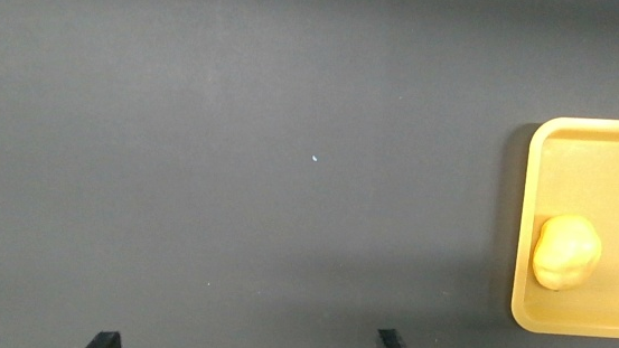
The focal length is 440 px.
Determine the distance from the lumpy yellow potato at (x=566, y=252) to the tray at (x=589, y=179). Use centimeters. 10.8 cm
